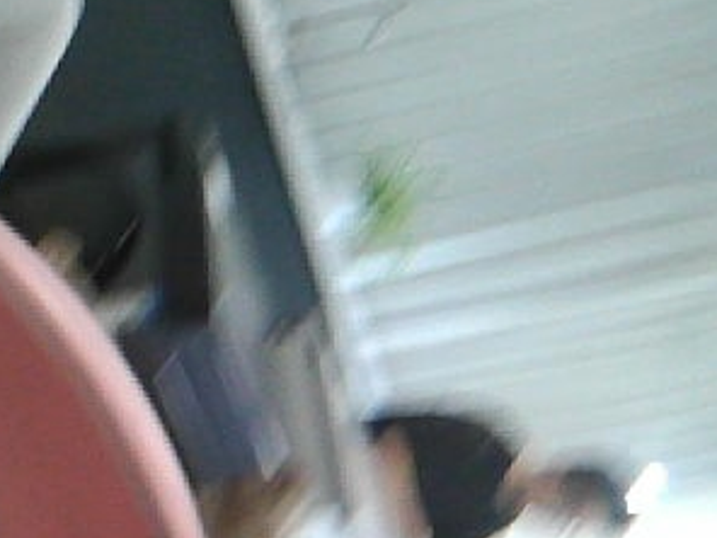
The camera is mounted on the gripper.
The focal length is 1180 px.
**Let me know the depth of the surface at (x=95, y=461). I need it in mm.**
133 millimeters

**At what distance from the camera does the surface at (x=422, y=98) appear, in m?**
2.157 meters

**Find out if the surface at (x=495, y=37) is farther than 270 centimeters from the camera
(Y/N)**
N

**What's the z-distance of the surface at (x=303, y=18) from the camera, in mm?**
2036 millimeters

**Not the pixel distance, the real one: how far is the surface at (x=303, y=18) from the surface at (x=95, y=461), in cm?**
195.5 centimeters

